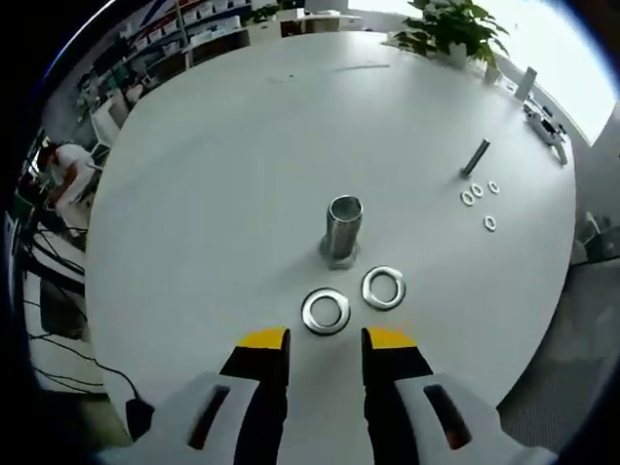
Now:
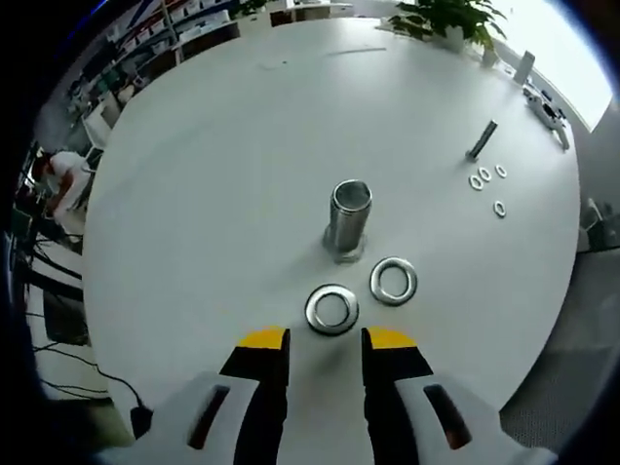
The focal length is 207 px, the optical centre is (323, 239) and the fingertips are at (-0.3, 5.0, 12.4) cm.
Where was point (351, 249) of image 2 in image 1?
[345, 256]
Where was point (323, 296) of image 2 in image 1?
[317, 298]
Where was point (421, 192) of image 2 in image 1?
[413, 206]
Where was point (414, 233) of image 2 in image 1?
[405, 244]
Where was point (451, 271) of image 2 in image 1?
[440, 281]
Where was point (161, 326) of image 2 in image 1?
[163, 325]
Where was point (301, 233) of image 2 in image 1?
[298, 240]
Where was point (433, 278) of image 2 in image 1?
[423, 287]
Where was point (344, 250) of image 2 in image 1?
[338, 257]
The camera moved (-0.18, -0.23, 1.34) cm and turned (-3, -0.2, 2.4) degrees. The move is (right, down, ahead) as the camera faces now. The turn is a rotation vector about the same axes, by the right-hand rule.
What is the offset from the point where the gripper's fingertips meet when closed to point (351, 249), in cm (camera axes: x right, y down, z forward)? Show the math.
Match in image 1: (345, 256)
Lens distortion: small
Without the rotation = (345, 256) rotated by (3, 0.2, -2.4) degrees = (346, 244)
Parallax in x = 346 − 351 = -5 px, too small to triangulate
Estimated depth ≈ 13.3 cm
Right of the camera = (x − centre x) × depth ÷ focal length = (351 − 323) × 13.3 ÷ 207 = 1.8 cm
Down from the camera = (y − centre y) × depth ÷ focal length = (249 − 239) × 13.3 ÷ 207 = 0.6 cm
Offset = (right, down, depth) − fingertips = (1.8, 0.6, 13.3) − (-0.3, 5.0, 12.4) = (2.1, -4.4, 0.9) cm
Between the fingers? no
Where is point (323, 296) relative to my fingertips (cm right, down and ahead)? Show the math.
Match in image 1: (317, 298)
Lens distortion: small
Without the rotation = (317, 298) rotated by (3, 0.2, -2.4) degrees = (320, 287)
Parallax in y = 287 − 296 = -9 px, too small to triangulate
Estimated depth ≈ 13.8 cm
Right of the camera = (x − centre x) × depth ÷ focal length = (323 − 323) × 13.8 ÷ 207 = 0.0 cm
Down from the camera = (y − centre y) × depth ÷ focal length = (296 − 239) × 13.8 ÷ 207 = 3.8 cm
Offset = (right, down, depth) − fingertips = (0.0, 3.8, 13.8) − (-0.3, 5.0, 12.4) = (0.3, -1.2, 1.4) cm
Between the fingers? maybe
